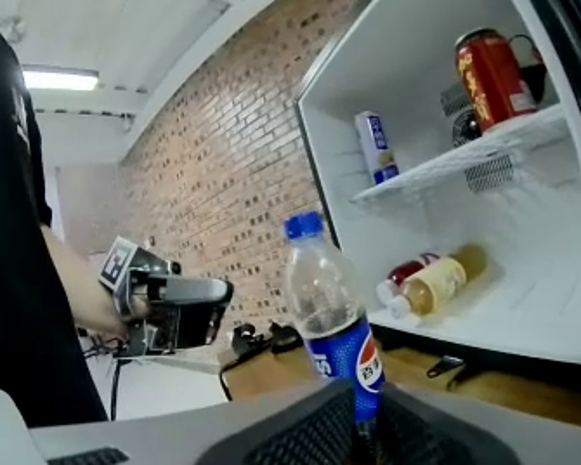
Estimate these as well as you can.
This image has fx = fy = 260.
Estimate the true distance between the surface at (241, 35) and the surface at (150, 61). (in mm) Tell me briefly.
Roughly 1264 mm in a straight line.
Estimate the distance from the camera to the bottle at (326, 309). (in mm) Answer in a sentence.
The depth is 203 mm.
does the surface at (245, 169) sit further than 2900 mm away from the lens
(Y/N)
N
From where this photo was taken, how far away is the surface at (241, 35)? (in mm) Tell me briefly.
Around 1751 mm.
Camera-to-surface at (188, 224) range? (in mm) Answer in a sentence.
The camera is 2427 mm from the surface at (188, 224).
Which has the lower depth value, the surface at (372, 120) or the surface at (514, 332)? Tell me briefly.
Closer: the surface at (514, 332)
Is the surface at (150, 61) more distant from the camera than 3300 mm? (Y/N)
N
